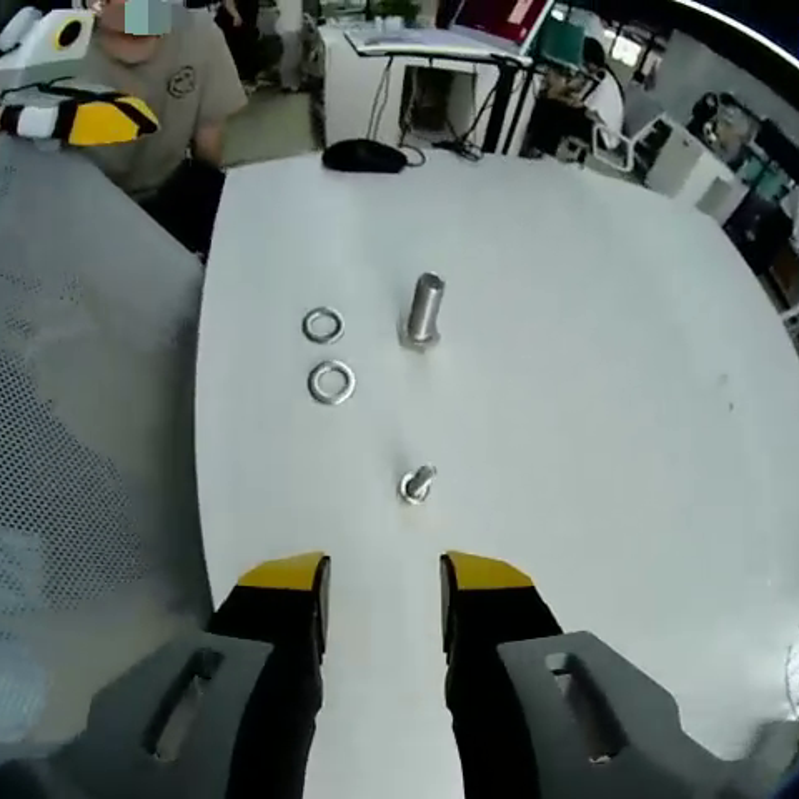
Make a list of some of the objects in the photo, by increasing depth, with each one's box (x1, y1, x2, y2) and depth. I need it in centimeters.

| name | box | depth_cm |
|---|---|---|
| large silver bolt | [398, 464, 436, 504] | 21.7 |
| large silver bolt | [401, 273, 444, 351] | 26.5 |
| black computer mouse | [321, 138, 408, 173] | 37.7 |

